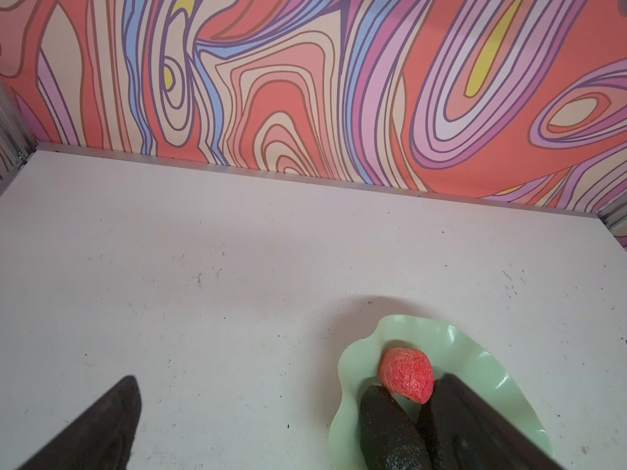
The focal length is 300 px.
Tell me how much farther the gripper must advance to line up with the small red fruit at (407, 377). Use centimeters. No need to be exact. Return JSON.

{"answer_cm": 15}

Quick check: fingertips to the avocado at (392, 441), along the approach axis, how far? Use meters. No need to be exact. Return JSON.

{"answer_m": 0.10}

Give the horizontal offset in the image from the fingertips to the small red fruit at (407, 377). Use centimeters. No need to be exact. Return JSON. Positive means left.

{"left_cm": -13}

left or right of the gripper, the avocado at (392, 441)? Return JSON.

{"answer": "right"}

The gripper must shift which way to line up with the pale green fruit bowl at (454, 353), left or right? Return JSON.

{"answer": "right"}

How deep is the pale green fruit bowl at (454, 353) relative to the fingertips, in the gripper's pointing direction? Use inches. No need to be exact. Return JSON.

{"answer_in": 7}

